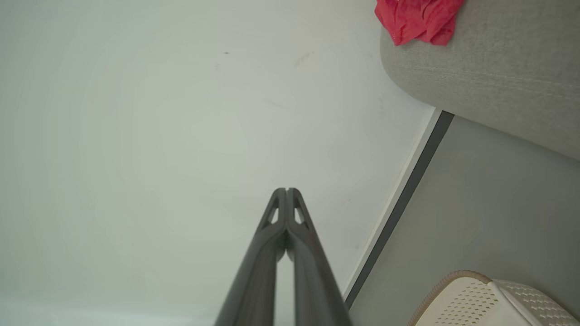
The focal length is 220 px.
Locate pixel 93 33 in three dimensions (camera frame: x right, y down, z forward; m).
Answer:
(-0.413, -0.310, 0.437)

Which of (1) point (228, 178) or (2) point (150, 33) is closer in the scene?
(2) point (150, 33)

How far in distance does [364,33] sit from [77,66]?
640 millimetres

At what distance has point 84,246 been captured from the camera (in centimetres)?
70.3

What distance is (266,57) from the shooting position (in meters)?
0.483

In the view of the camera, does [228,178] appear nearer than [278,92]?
No

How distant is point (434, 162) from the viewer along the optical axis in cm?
63.0

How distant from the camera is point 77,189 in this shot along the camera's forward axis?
0.605 meters

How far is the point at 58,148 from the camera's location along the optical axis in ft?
1.786

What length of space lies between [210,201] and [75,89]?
1.354ft

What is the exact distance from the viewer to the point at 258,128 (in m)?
0.557

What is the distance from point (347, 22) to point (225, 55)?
272mm

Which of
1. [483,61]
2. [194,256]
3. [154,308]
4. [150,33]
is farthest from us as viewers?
[154,308]

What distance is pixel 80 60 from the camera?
458mm

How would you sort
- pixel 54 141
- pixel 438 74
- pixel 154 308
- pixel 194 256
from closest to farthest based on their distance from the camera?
pixel 438 74 → pixel 54 141 → pixel 194 256 → pixel 154 308

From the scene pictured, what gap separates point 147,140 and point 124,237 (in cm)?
36.3

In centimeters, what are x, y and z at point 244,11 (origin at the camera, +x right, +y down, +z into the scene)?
(-9.0, -34.6, 44.0)

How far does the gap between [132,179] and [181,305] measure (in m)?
0.584

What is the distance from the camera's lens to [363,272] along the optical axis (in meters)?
0.832

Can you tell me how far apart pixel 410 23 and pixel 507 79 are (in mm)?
132

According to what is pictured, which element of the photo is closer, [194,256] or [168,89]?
[168,89]

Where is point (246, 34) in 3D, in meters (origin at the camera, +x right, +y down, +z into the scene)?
(-0.091, -0.309, 0.460)

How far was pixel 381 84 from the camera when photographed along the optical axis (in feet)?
1.722
